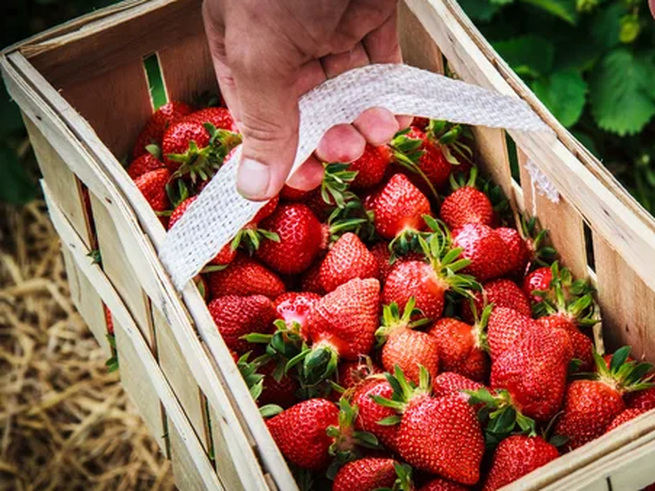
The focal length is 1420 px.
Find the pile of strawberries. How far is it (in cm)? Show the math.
Location: (400, 326)
Edge pixels: (143, 134), (561, 452)
Size in pixels = √((561 − 143)² + (452 − 134)²) = 525 px
Actual size ≈ 24.7 cm
Distance from the camera = focal length × actual size / size in pixels = 1420 × 24.7 / 525 = 66.8 cm
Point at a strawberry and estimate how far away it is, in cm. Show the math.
Location: (436, 430)
Edge pixels: (388, 375), (477, 481)
Size in pixels = √((477 − 388)² + (481 − 375)²) = 138 px
Actual size ≈ 5.9 cm
Distance from the camera = focal length × actual size / size in pixels = 1420 × 5.9 / 138 = 60.7 cm
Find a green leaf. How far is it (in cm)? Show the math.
Location: (623, 92)
Edge pixels: (619, 134), (628, 51)
Size in pixels = √((628 − 619)² + (134 − 51)²) = 83 px
Actual size ≈ 5.7 cm
Distance from the camera = focal length × actual size / size in pixels = 1420 × 5.7 / 83 = 97.5 cm
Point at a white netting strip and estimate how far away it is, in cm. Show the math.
Location: (314, 124)
Edge pixels: (160, 249), (517, 98)
Size in pixels = √((517 − 160)² + (249 − 98)²) = 388 px
Actual size ≈ 17.4 cm
Distance from the camera = focal length × actual size / size in pixels = 1420 × 17.4 / 388 = 63.7 cm
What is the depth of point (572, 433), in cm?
63.0
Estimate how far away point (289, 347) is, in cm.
65.9
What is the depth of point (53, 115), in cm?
68.8
